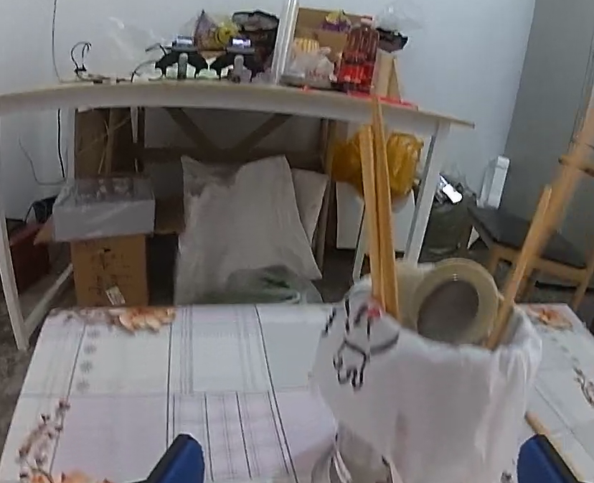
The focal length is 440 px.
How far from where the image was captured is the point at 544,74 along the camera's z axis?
1884 millimetres

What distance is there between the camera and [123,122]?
1.745m

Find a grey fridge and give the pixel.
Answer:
(559, 72)

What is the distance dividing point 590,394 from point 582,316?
60.96 inches

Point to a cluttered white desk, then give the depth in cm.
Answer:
(212, 96), 88.9 cm

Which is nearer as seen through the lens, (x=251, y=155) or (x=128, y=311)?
(x=128, y=311)

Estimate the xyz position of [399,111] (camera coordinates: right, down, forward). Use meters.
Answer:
(0.212, -0.289, 0.919)

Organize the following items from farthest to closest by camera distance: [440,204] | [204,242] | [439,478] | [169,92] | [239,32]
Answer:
1. [440,204]
2. [239,32]
3. [204,242]
4. [169,92]
5. [439,478]

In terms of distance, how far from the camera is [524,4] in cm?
195.6

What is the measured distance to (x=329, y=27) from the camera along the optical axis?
1.849 m

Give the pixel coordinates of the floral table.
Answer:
(184, 390)

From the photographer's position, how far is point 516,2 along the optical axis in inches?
76.89

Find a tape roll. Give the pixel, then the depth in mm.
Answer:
(456, 304), 241 mm

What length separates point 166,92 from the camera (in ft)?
2.864

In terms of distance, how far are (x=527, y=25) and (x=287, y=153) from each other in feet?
5.056

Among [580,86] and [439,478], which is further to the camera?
[580,86]

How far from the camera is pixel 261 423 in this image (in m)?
0.346

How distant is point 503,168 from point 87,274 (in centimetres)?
194.1

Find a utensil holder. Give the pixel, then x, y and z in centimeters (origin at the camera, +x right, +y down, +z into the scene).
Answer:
(427, 412), at (6.0, 7.8, 18.6)

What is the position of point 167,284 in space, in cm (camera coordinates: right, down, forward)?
(-43.3, 13.1, 142.7)

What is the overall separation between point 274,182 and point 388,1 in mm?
1211

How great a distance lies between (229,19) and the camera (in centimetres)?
174.4

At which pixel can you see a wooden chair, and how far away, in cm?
(558,245), 122.2 cm
